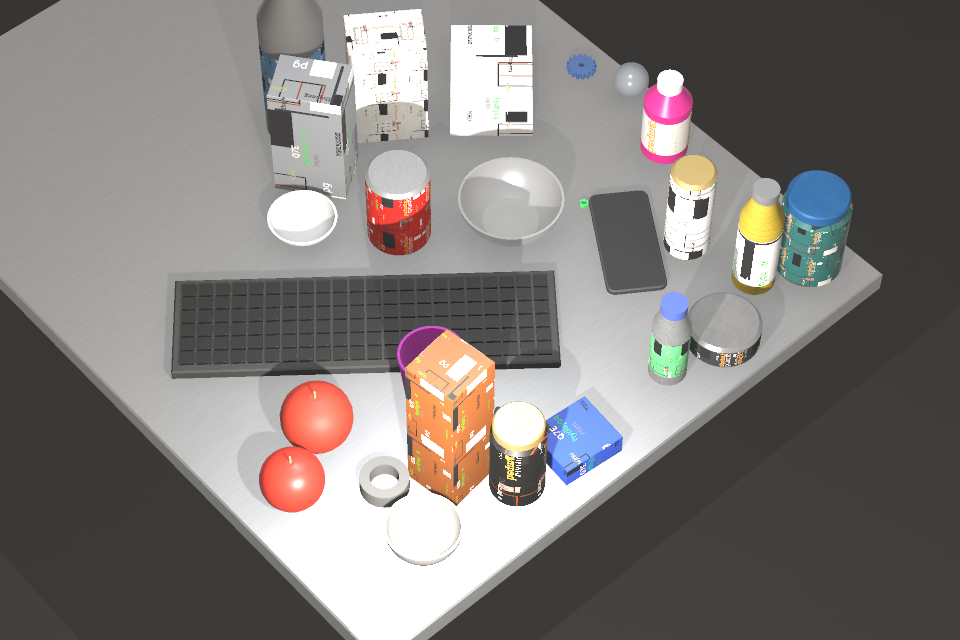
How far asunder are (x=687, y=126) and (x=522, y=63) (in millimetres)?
231

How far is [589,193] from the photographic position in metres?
2.949

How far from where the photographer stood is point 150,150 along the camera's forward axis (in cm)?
298.5

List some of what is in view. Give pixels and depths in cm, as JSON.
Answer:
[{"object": "jar", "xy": [814, 228], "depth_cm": 277.9}]

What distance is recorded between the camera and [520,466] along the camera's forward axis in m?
2.617

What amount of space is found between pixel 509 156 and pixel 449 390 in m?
0.529

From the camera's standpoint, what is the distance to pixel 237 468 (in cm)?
271.5

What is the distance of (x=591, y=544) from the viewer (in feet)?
12.146

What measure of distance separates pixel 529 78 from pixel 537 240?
0.759ft

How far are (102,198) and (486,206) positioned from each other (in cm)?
45.2

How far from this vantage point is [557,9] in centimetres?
435.4

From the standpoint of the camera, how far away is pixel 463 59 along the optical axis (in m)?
3.040

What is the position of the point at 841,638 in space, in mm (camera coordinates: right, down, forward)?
(523, 460, 3609)

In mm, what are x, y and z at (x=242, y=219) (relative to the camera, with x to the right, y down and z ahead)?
(-278, -118, 2923)

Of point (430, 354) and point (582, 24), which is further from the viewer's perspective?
point (582, 24)

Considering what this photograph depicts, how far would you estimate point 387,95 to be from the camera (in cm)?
293.1

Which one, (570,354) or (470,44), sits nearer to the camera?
(570,354)

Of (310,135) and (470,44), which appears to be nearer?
(310,135)
